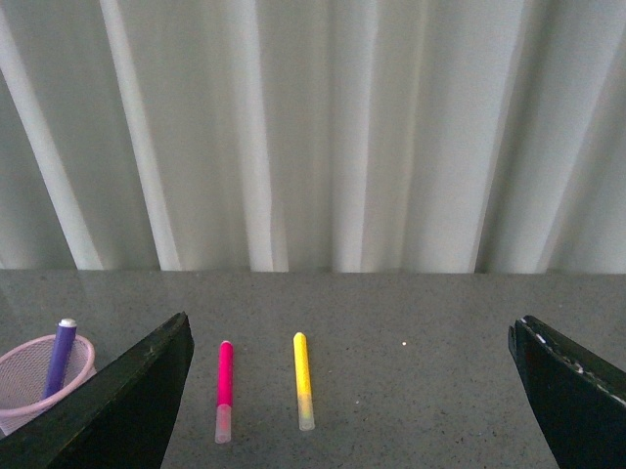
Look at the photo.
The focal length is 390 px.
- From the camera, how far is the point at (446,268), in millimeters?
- approx. 653 mm
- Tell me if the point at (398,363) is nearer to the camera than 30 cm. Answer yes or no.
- no
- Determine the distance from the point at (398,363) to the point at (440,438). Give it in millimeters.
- approx. 100 mm
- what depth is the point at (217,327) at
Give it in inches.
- approx. 20.9 in
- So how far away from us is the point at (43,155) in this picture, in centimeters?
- approx. 54.5 cm
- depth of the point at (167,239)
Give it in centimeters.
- approx. 62.4 cm
